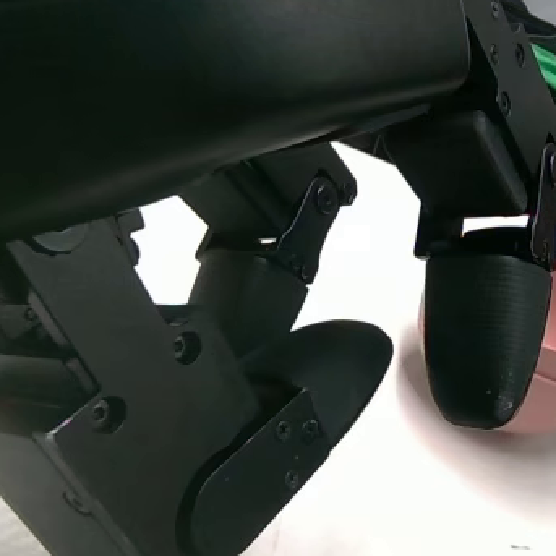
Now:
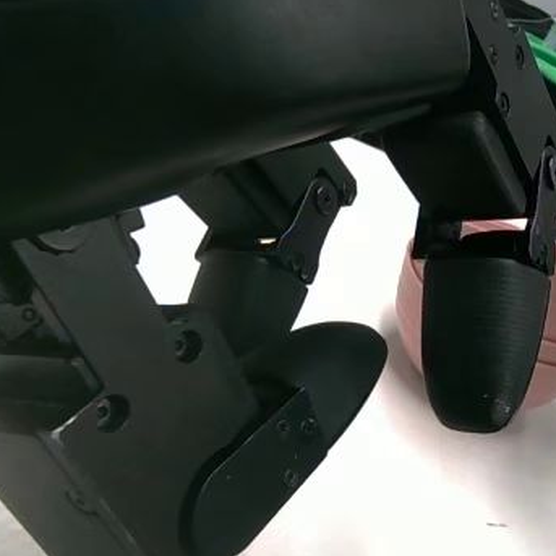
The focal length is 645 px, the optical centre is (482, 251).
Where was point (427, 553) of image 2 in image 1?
out of view
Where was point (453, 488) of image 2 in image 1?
[475, 509]
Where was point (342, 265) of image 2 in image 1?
[362, 282]
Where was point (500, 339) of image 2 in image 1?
moved
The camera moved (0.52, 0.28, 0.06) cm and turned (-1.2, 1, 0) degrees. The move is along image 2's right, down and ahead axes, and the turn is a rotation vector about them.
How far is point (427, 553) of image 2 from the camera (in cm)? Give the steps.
Match in image 1: out of view, so can't triangulate
Depth by eye ≈ 24.5 cm
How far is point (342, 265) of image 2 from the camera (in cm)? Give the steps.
Match in image 1: (362, 282)
Lens distortion: small
Corrected for the turn = (362, 282) rotated by (1.2, -1, 0) degrees = (350, 269)
Parallax in x = 350 - 342 = 8 px, too small to triangulate
Depth by eye ≈ 39.8 cm
